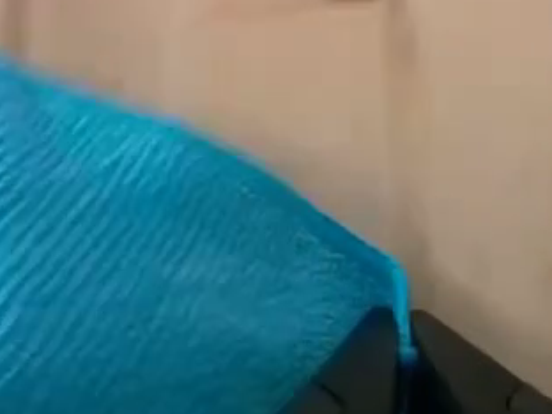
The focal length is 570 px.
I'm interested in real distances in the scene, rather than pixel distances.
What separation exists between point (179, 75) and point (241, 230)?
0.038m

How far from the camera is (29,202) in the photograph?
4.46 inches

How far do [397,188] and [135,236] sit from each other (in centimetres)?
4.9

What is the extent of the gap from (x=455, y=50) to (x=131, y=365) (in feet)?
0.283

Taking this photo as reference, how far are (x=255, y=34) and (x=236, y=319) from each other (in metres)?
0.059

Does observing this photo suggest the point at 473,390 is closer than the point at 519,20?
Yes

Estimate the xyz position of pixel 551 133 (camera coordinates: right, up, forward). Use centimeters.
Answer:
(5.3, 1.4, 10.6)

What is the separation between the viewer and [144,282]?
107 millimetres

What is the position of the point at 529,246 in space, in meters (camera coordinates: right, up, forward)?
(0.047, -0.007, 0.101)

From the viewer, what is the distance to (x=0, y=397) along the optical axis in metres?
0.105

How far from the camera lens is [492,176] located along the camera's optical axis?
0.106 metres

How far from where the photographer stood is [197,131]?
0.119 metres

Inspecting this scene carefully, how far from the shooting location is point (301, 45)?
120mm

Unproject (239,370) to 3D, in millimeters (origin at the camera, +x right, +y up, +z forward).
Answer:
(-6, -29, 100)

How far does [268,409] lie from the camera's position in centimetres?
9.8

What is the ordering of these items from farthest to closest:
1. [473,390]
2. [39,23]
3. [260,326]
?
[39,23]
[260,326]
[473,390]

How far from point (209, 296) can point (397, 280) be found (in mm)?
34

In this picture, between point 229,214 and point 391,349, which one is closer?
point 391,349

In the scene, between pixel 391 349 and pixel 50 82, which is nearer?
pixel 391 349

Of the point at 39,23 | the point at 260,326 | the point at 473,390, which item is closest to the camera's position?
the point at 473,390

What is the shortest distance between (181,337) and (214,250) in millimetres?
16

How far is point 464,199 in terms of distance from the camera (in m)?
0.106

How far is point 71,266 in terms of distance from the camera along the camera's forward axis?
0.358 feet
